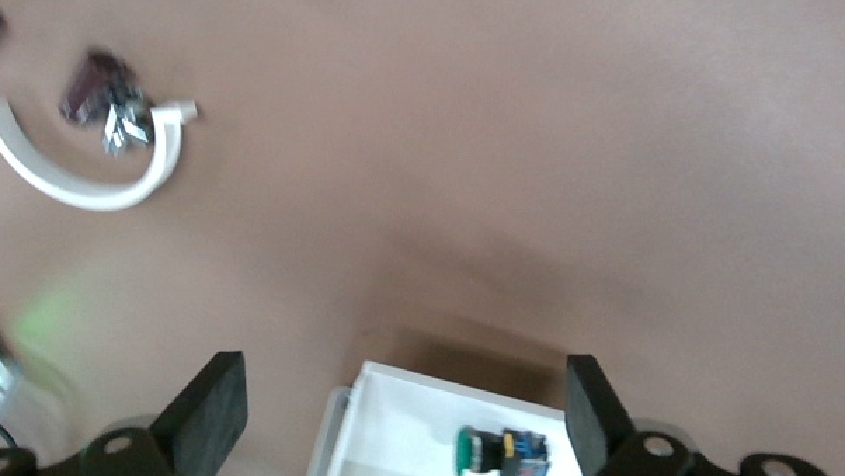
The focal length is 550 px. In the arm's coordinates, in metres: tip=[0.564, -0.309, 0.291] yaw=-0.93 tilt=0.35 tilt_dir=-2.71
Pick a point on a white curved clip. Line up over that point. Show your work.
White curved clip: pixel (87, 194)
Going straight down, the gripper lands at: (452, 104)
Gap right in the picture ≈ -0.327 m
Gap up in the picture ≈ -0.083 m
Picture right, in the arm's axes = (cos(yaw), sin(yaw)) = (cos(-0.93), sin(-0.93)) = (0.598, -0.802)
Picture up, in the arm's axes = (-sin(yaw), cos(yaw)) = (0.802, 0.598)
Move = gap right × picture right + gap up × picture up = -0.327 × (0.598, -0.802) + (-0.083) × (0.802, 0.598) = (-0.262, 0.213) m
Target = tip + move = (0.564, -0.309) + (-0.262, 0.213) = (0.302, -0.096) m
Length of the move = √((-0.262)² + 0.213²) = 0.338 m
Lined up before the move (within 0.02 m)? 0.338 ≥ 0.02, so no
